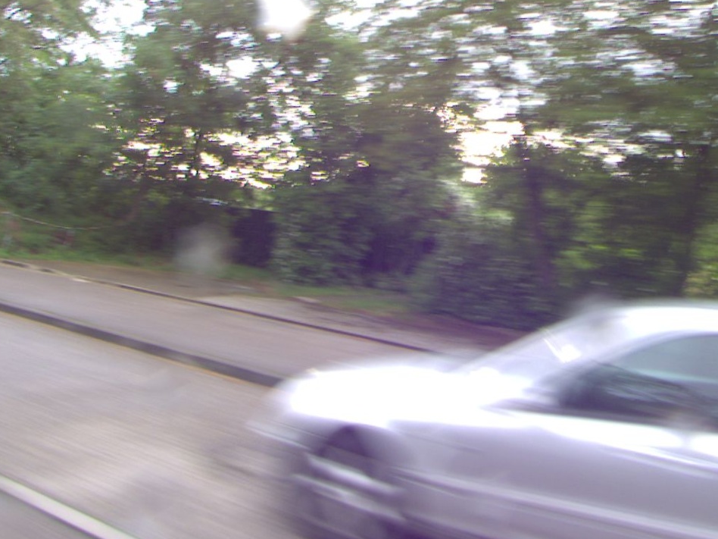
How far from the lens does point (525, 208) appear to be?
1798 centimetres

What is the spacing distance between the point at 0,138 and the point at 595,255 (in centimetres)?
2148

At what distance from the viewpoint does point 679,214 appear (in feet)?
46.7

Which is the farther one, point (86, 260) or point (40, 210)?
point (40, 210)

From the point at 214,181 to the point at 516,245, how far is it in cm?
1087

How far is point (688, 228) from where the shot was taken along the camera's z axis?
1432 cm

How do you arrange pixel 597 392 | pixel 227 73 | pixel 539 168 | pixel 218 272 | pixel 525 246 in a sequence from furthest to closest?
1. pixel 227 73
2. pixel 218 272
3. pixel 525 246
4. pixel 539 168
5. pixel 597 392

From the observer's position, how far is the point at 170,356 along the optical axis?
26.4 feet

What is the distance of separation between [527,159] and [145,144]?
1203 centimetres

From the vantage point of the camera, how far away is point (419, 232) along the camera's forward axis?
74.4 feet

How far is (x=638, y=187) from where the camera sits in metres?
14.7

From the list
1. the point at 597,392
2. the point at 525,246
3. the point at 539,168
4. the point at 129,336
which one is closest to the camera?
the point at 597,392

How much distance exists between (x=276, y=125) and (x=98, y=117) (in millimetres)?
4943

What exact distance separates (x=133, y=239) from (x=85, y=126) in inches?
135

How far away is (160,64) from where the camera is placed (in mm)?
18951

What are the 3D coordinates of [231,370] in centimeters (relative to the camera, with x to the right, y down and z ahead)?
(-124, 95, 753)

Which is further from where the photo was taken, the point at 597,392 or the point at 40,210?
the point at 40,210

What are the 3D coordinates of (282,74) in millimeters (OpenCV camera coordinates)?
(-2190, -5469, 22059)

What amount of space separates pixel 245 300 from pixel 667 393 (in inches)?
534

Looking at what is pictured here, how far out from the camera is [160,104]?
67.4 feet

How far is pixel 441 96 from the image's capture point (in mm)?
14137

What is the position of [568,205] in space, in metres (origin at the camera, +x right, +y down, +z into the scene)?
(4.43, -1.31, 15.40)

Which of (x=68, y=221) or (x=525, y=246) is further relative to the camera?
(x=68, y=221)
